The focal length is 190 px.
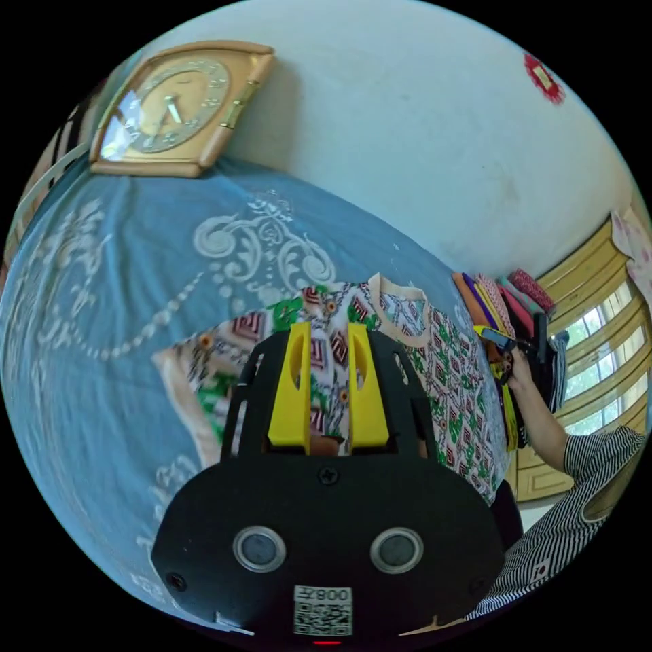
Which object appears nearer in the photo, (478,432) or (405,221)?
(478,432)

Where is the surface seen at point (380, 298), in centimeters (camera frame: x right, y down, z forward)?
(13.5, -8.4, 48.1)

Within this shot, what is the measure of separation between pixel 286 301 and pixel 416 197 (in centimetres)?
79.1

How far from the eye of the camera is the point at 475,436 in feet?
1.560

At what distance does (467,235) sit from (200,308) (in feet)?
4.234

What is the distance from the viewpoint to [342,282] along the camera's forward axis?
0.435m

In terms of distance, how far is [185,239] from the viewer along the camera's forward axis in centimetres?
27.4

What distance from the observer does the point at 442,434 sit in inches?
15.77

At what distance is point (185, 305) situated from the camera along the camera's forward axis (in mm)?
239

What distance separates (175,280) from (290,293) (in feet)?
0.671

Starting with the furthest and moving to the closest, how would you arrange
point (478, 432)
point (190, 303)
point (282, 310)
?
point (478, 432)
point (282, 310)
point (190, 303)

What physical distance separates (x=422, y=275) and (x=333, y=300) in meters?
0.530

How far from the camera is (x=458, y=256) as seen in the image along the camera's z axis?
40.33 inches

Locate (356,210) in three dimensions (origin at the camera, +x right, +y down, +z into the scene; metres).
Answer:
(0.109, -0.473, 0.663)

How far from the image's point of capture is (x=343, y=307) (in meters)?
0.389

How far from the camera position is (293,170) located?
0.550 metres

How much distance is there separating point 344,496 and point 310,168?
82.4cm

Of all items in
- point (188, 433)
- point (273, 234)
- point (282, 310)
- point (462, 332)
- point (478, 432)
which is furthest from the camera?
point (462, 332)

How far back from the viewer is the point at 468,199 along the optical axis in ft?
2.120

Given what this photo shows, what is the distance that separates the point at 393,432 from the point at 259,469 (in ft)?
0.158

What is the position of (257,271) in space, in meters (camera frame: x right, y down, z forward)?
(-0.132, -0.111, 0.332)

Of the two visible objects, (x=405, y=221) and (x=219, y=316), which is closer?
(x=219, y=316)

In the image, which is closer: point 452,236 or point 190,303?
point 190,303
